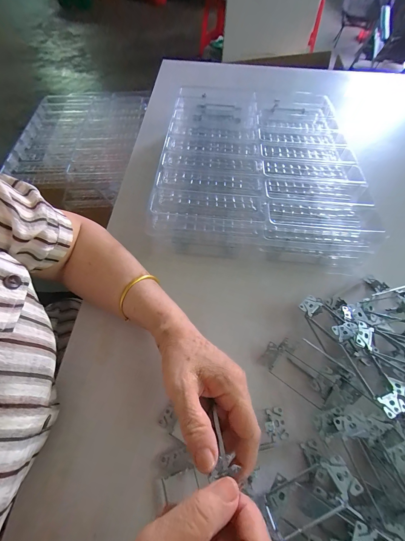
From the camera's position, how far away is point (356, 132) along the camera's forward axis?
1.007 meters

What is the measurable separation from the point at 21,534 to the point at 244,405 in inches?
10.01

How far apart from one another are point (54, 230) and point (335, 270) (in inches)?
16.35

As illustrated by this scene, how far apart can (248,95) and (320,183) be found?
0.993ft

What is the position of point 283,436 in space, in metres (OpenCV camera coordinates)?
(0.094, 0.194, 0.278)

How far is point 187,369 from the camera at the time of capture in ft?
0.720

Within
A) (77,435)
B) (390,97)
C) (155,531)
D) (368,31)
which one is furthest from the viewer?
(368,31)

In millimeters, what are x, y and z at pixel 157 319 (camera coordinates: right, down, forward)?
(-51, 55, 268)

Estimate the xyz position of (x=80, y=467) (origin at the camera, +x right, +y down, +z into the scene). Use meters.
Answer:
(-0.135, 0.217, 0.262)

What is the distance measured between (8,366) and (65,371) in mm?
139

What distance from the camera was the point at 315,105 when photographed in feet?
1.679

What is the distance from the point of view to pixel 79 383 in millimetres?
309

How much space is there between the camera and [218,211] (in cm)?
38.4

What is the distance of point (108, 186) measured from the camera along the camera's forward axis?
69.1cm

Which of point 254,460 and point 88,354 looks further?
point 88,354

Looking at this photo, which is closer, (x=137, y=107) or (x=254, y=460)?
(x=254, y=460)

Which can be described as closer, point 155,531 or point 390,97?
point 155,531

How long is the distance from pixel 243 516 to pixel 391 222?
768mm

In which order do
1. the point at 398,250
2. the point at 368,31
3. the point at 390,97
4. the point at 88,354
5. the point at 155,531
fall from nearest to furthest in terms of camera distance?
1. the point at 155,531
2. the point at 88,354
3. the point at 398,250
4. the point at 390,97
5. the point at 368,31

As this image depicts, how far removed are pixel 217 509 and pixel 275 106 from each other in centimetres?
66.4

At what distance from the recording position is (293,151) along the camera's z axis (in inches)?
18.49

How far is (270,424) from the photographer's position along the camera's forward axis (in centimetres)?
27.0

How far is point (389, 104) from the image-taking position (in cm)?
84.1
